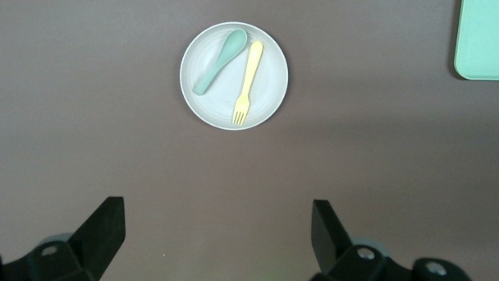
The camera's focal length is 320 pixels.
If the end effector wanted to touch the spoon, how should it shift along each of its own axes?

Right 0.1 inches / up 4.9 inches / forward 16.9 inches.

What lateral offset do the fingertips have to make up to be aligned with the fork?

Right 0.6 inches.

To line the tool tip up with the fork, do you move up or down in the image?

Up.

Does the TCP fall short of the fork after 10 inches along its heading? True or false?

True.

